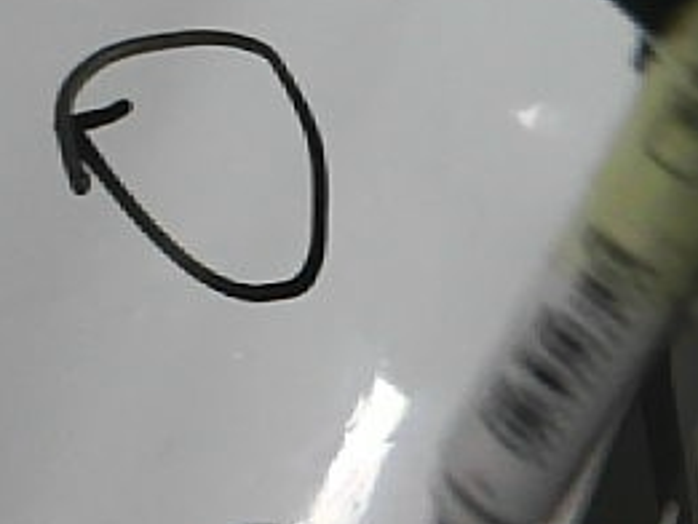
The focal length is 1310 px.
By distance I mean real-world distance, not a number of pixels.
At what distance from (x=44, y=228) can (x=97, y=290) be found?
1.8 cm

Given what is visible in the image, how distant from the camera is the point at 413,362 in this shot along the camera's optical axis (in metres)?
0.326

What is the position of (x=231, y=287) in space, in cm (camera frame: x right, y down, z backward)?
(-2.7, 0.6, -31.4)

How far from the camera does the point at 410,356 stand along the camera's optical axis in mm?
326

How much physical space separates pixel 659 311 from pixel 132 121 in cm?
21.3

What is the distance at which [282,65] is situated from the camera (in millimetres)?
339

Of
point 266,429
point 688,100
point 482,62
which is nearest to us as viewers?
point 688,100

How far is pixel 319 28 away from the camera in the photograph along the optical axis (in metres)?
0.347

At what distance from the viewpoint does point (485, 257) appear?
343 millimetres

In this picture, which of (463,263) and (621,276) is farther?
(463,263)

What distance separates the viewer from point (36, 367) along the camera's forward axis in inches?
11.60

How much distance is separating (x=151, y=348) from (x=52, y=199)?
0.132 ft

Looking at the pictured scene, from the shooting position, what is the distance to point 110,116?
0.319 meters

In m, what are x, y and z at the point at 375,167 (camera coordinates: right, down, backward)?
(0.007, -0.024, -0.340)

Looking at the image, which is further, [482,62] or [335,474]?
[482,62]

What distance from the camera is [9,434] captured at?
0.945ft

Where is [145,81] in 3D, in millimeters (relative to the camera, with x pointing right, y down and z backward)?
(-48, -43, -325)

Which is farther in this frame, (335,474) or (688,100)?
(335,474)

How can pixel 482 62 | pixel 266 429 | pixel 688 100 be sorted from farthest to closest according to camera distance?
1. pixel 482 62
2. pixel 266 429
3. pixel 688 100

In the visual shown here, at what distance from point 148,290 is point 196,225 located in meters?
0.020

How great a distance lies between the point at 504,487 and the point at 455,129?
0.225 meters

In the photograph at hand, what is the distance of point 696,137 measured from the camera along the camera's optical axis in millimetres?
122

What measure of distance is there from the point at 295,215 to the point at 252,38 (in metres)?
0.048
